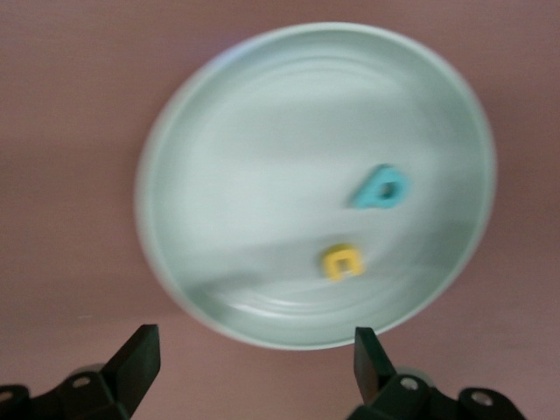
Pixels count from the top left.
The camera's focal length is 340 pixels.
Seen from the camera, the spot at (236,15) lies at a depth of 16.8 cm.
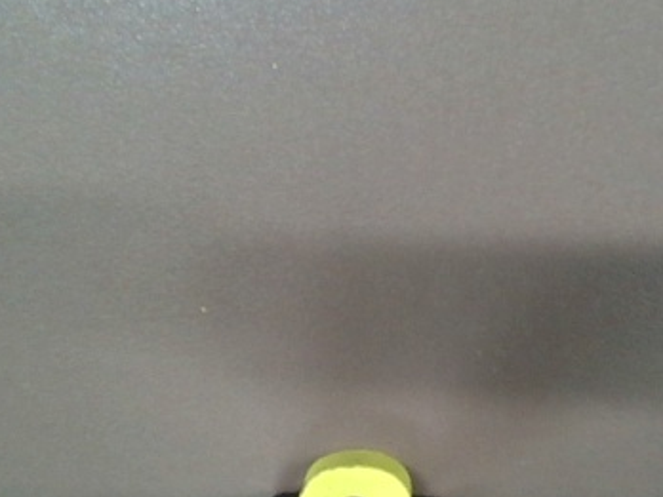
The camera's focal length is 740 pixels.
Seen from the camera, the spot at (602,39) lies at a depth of 13.3 cm.
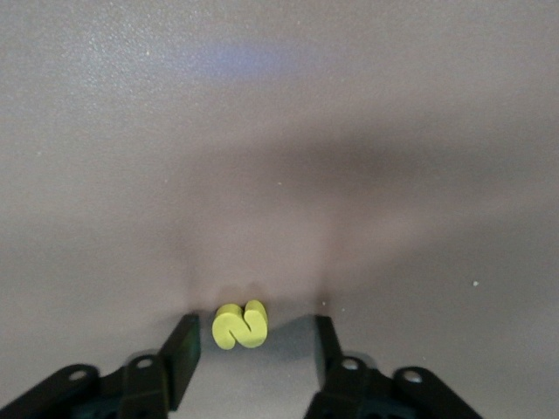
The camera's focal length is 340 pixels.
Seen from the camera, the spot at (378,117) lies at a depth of 13.1 cm.
